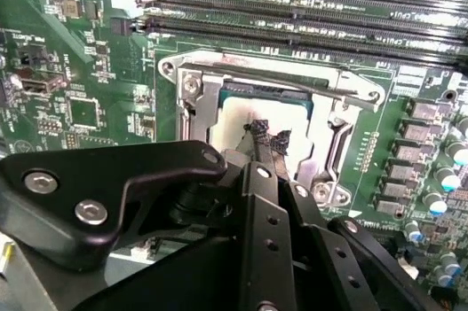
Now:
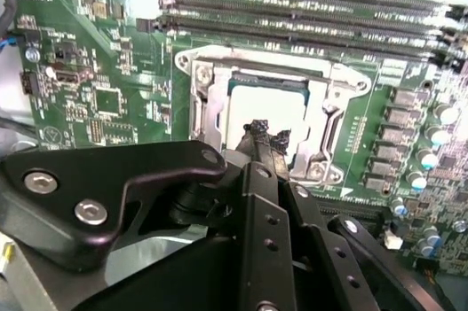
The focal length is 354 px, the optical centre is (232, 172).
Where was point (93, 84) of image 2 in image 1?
[67, 94]
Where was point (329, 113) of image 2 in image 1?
[335, 128]
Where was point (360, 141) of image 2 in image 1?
[370, 159]
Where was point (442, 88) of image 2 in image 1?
[467, 99]
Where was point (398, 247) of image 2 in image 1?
[413, 277]
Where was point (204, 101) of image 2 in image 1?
[192, 113]
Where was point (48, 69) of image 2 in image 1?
[13, 77]
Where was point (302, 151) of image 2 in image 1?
[304, 170]
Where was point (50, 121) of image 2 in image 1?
[20, 135]
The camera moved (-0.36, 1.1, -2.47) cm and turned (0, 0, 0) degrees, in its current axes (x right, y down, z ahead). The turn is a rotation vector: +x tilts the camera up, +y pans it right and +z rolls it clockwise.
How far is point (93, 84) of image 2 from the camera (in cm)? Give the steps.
Match in image 1: (67, 94)
Lens distortion: small
With the camera's turn undone = (67, 94) rotated by (0, 0, 0) degrees = (67, 94)
Disparity in x = 67 - 93 = -26 px
Pixels from centre = 67 - 232 = -165 px
Depth = (focal length * move right - pixels from centre * move ahead) / disparity = (354 * (-0.36) - (-165) * (-2.47)) / (-26) = (-127.44 - 407.55) / (-26) = -534.99 / (-26) = 20.6 cm
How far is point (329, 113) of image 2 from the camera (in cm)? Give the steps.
Match in image 1: (335, 128)
Lens distortion: small
With the camera's turn undone = (335, 128) rotated by (0, 0, 0) degrees = (335, 128)
Disparity in y = 128 - 113 = 15 px
Pixels from centre = 128 - 172 = -44 px
Depth = (focal length * move down - pixels from centre * move ahead) / disparity = (354 * 1.1 - (-44) * (-2.47)) / 15 = (389.4 - 108.68) / 15 = 280.72 / 15 = 18.7 cm
